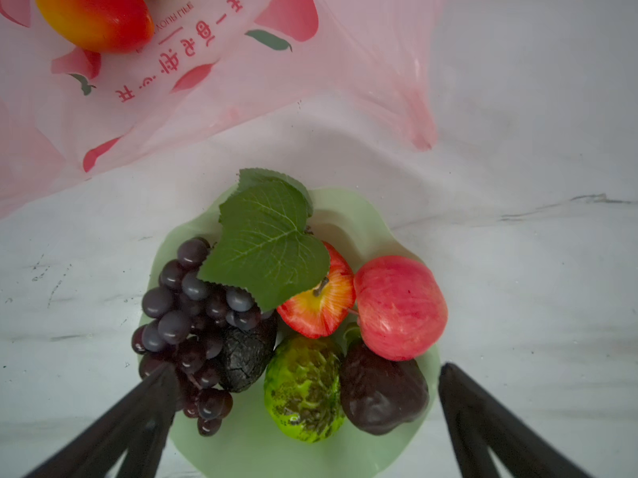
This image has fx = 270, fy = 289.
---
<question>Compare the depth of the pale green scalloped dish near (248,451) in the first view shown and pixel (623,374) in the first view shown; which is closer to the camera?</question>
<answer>The pale green scalloped dish near (248,451) in the first view shown is the nearer one.</answer>
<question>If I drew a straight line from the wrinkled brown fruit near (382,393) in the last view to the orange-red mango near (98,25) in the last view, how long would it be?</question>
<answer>Just about 13in.</answer>
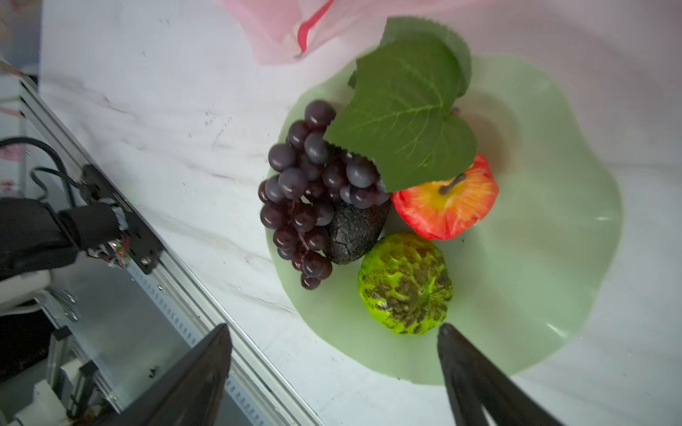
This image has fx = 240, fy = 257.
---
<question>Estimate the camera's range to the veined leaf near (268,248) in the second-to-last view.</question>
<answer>Estimated at 6in.</answer>
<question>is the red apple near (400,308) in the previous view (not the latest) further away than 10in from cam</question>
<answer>No</answer>
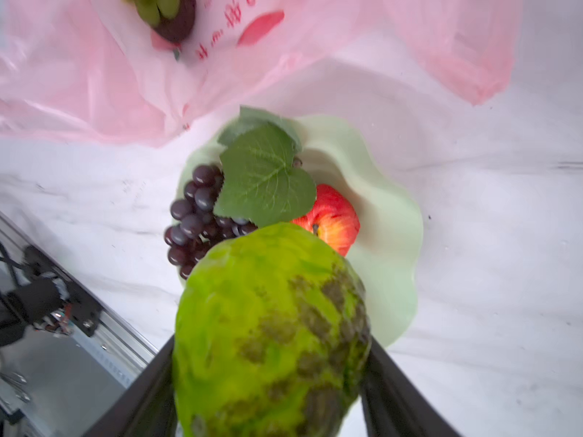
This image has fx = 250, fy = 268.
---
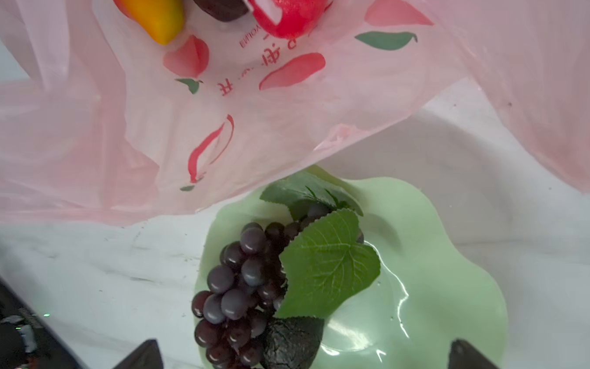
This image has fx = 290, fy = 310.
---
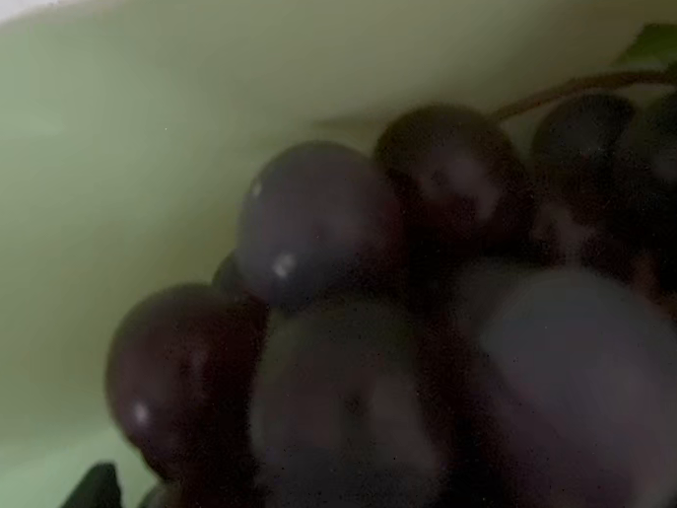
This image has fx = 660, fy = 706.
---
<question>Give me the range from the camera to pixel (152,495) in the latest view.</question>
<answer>I'd estimate 3in.</answer>
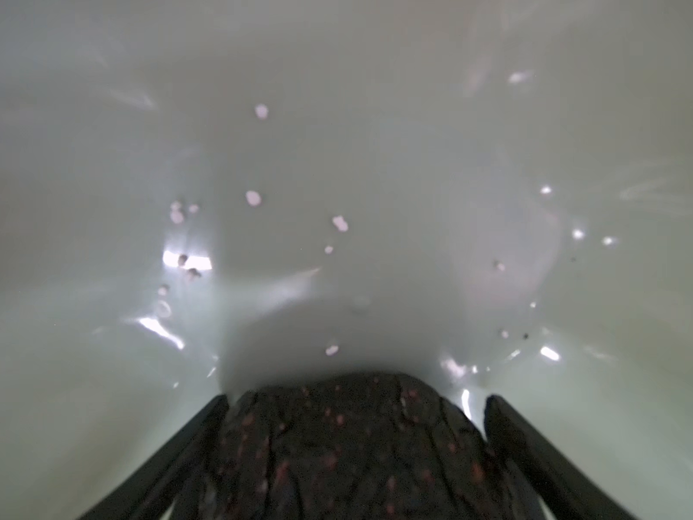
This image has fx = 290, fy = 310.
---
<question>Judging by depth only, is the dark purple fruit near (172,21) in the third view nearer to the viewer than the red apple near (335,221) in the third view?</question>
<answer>No</answer>
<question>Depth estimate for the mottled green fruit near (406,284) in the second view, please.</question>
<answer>Its depth is about 7in.</answer>
